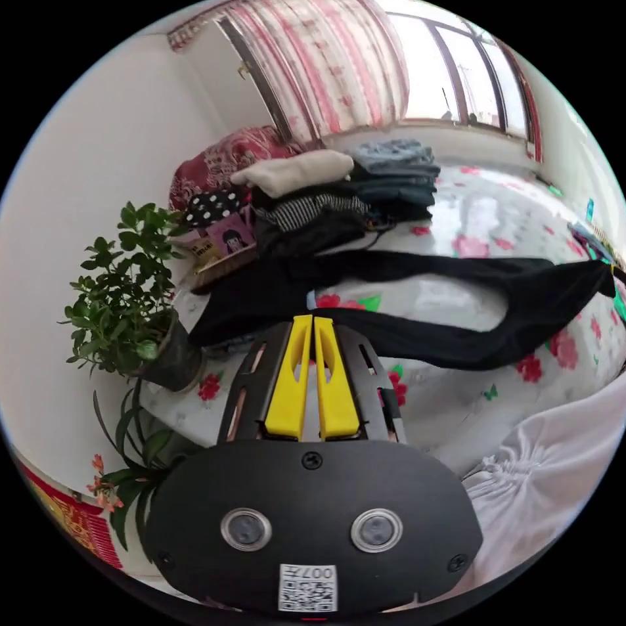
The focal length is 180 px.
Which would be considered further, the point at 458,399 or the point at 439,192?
the point at 439,192

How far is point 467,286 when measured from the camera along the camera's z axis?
0.374 meters

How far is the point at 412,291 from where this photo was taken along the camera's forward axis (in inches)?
16.54

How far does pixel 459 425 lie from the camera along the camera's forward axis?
0.706ft

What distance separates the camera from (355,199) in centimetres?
56.4

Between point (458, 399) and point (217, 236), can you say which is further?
point (217, 236)

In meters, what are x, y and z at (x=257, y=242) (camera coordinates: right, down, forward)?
(-0.199, -0.253, 0.624)

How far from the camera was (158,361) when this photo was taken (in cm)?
33.2

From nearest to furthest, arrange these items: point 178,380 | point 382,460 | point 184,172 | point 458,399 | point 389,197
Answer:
point 382,460 → point 458,399 → point 178,380 → point 389,197 → point 184,172

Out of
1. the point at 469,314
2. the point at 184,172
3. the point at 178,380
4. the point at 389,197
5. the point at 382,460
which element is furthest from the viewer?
the point at 184,172

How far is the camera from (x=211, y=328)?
38.7 centimetres

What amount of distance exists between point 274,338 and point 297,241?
0.546m

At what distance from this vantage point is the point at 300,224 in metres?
0.554

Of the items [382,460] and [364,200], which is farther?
[364,200]

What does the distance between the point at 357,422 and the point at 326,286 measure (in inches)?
18.55

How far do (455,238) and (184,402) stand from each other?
3.300ft

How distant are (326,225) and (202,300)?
0.596 meters

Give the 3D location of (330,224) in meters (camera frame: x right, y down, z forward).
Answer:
(0.060, -0.300, 0.589)

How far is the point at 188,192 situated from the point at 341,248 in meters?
0.964

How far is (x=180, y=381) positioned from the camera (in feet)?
1.340

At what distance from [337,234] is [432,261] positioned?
32.6 centimetres

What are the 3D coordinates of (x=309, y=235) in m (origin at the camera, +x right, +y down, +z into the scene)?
(-0.013, -0.257, 0.584)

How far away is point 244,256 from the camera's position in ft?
2.452
